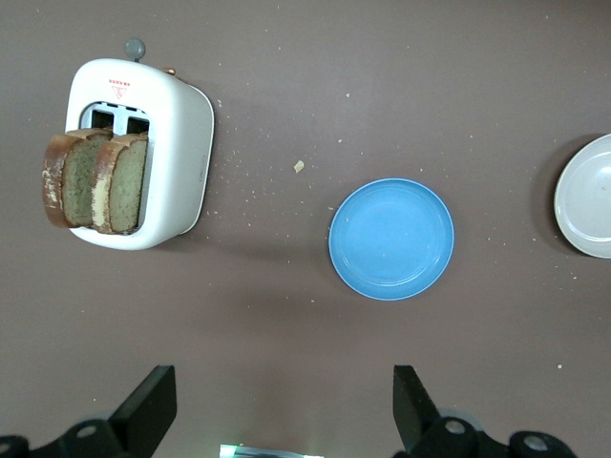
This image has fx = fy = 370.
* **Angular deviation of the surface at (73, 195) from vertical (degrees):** 2
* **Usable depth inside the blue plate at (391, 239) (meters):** 0.017
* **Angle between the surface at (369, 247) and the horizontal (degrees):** 2
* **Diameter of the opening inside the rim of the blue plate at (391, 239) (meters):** 0.188
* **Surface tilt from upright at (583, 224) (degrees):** 87
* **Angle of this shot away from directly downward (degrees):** 10
